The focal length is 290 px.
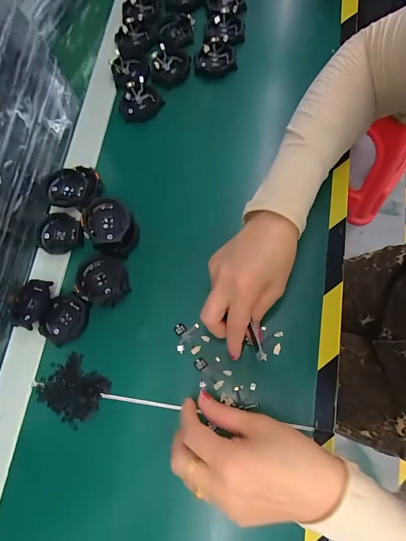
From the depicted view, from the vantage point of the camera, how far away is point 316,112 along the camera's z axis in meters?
0.290

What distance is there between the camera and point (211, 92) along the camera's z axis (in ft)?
1.400

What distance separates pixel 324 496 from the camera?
0.541 feet

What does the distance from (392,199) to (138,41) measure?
3.498 ft

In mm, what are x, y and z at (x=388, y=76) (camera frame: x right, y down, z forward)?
(163, -163, 272)

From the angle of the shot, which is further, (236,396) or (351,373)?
(351,373)

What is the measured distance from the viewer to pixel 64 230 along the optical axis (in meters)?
0.367

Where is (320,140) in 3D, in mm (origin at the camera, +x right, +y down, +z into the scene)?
(108, -111, 277)

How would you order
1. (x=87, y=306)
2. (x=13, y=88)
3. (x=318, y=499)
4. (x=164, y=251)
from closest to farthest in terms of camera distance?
(x=318, y=499) < (x=87, y=306) < (x=13, y=88) < (x=164, y=251)

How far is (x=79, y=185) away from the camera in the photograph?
1.222ft

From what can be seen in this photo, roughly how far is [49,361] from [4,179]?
0.192 m

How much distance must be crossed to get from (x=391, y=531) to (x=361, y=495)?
0.039m

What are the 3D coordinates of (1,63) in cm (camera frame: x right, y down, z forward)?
(-19.6, -19.7, 34.0)

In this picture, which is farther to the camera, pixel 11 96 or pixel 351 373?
pixel 351 373

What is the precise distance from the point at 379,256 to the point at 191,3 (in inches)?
18.95

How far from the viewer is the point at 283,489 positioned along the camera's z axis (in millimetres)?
167

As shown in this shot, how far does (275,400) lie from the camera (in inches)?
10.21

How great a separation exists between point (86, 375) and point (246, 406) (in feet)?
0.534

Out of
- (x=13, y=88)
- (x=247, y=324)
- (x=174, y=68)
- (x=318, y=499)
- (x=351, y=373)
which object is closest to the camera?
(x=318, y=499)

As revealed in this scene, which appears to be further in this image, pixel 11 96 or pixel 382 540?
pixel 11 96

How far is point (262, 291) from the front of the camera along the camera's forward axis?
0.800 ft

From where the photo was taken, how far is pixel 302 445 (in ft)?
0.607
